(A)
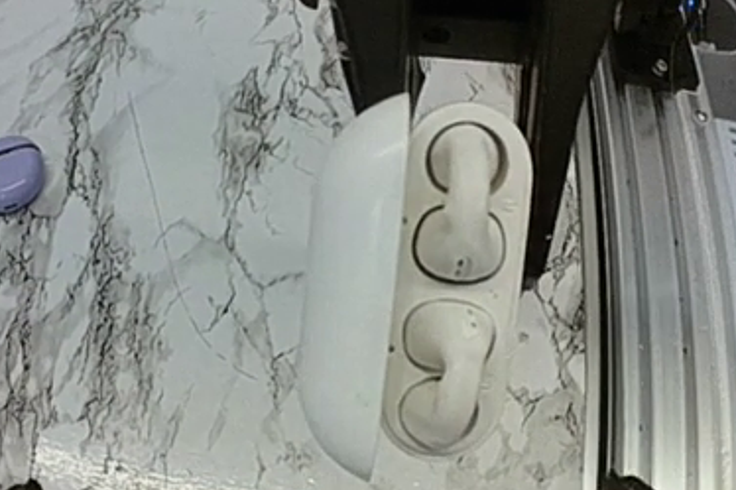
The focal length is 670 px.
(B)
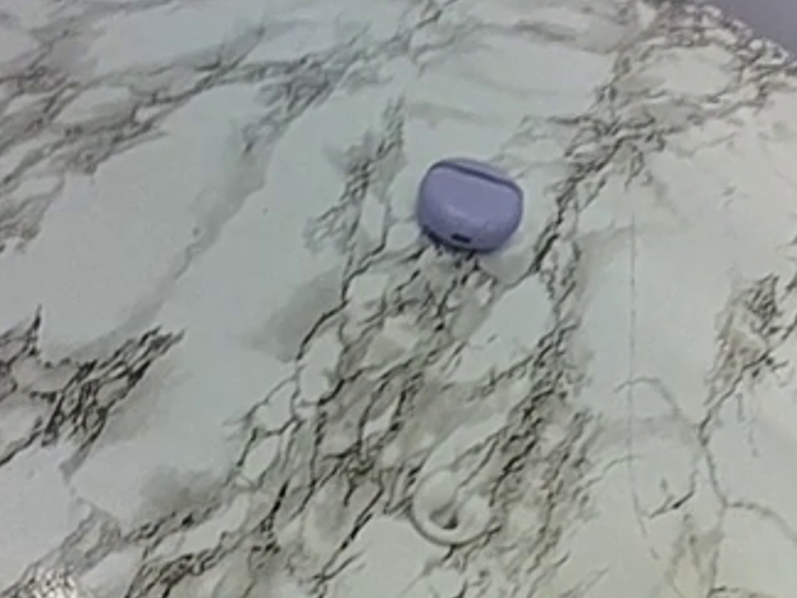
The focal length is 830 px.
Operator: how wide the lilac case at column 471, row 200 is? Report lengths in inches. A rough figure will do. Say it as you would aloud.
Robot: two inches
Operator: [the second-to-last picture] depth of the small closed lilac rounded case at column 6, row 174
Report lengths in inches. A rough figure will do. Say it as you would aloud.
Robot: fifteen inches
